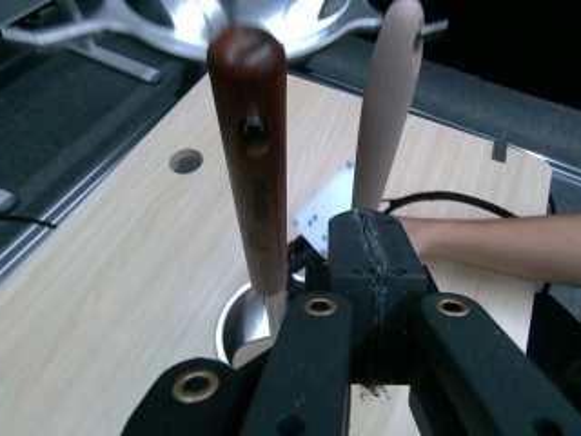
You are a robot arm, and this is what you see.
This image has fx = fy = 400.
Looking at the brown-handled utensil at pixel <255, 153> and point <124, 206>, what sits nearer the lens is the brown-handled utensil at pixel <255, 153>.
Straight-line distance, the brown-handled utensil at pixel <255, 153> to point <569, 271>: 40.2 cm.
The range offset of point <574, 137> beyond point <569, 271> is 107.5 cm.
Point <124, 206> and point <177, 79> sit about 133.4 cm from each other.
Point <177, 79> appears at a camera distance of 173.7 cm.
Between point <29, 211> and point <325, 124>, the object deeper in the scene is point <29, 211>.
